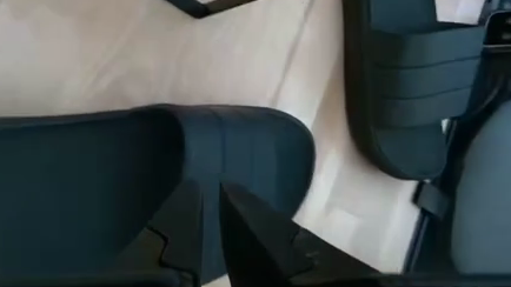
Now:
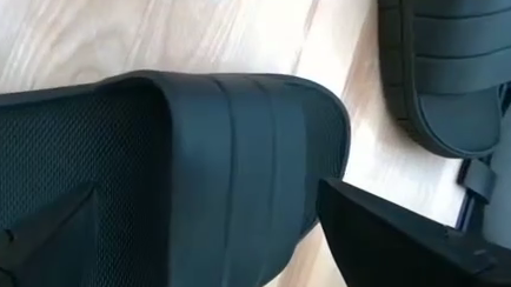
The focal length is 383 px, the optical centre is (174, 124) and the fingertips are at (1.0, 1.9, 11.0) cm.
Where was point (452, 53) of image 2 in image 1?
[400, 95]
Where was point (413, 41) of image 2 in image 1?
[370, 86]
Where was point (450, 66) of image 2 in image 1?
[398, 105]
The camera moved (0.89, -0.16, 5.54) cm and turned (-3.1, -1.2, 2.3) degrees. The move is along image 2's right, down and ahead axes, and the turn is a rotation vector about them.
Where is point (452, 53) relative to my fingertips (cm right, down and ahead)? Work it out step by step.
In image 1: (400, 95)
Lens distortion: small
With the camera's turn undone = (400, 95) rotated by (3.1, 1.2, -2.3) degrees = (411, 64)
Shift in x = 411 - 452 = -41 px
Pixels from centre = 411 - 174 = 237 px
Depth = (focal length * move right - pixels from centre * move ahead) / shift = (383 * 0.89 - 237 * 5.54) / (-41) = (340.87 - 1312.98) / (-41) = -972.11 / (-41) = 23.7 cm
Right of the camera ~ 17.5 cm
Down from the camera ~ -4.5 cm
From the fingertips = (right, down, depth) - fingertips = (17.5, -4.5, 23.7) - (1.0, 1.9, 11.0) = (16.5, -6.4, 12.7) cm
Would closing now pinch that exact spot? no
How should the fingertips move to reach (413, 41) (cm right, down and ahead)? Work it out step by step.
In image 1: (370, 86)
Lens distortion: small
With the camera's turn undone = (370, 86) rotated by (3.1, 1.2, -2.3) degrees = (380, 56)
Shift in x = 380 - 413 = -33 px
Pixels from centre = 380 - 174 = 206 px
Depth = (focal length * move right - pixels from centre * move ahead) / shift = (383 * 0.89 - 206 * 5.54) / (-33) = (340.87 - 1141.24) / (-33) = -800.37 / (-33) = 24.3 cm
Right of the camera ~ 15.4 cm
Down from the camera ~ -5.3 cm
From the fingertips = (right, down, depth) - fingertips = (15.4, -5.3, 24.3) - (1.0, 1.9, 11.0) = (14.4, -7.2, 13.3) cm
Would closing now pinch that exact spot? no
